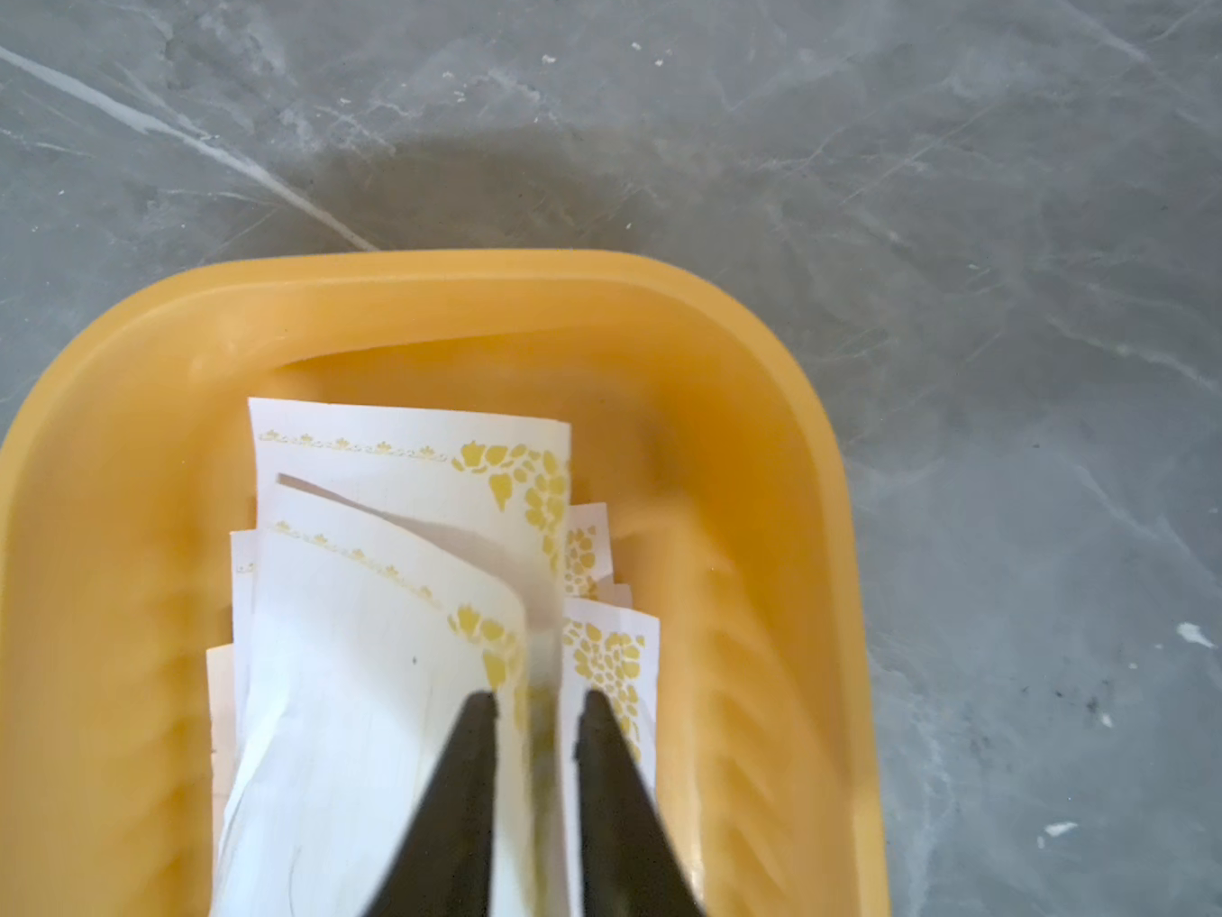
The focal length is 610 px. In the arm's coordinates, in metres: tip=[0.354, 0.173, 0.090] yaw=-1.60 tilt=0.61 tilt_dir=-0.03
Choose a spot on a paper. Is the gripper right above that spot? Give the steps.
Paper: at (387, 629)
Where the gripper would land: (527, 682)
Gap right in the image ≈ -0.028 m
Gap up in the image ≈ 0.006 m
Image right, in the arm's axes = (cos(yaw), sin(yaw)) = (cos(-1.60), sin(-1.60)) = (-0.029, -1.000)
Image up, in the arm's axes = (-sin(yaw), cos(yaw)) = (1.000, -0.029)
Move = gap right × image right + gap up × image up = -0.028 × (-0.029, -1.000) + 0.006 × (1.000, -0.029) = (0.007, 0.028) m
Target = tip + move = (0.354, 0.173) + (0.007, 0.028) = (0.361, 0.201) m
Distance to move = √(0.007² + 0.028²) = 0.029 m
Lined up (within 0.02 m)? 0.029 ≥ 0.02, so no
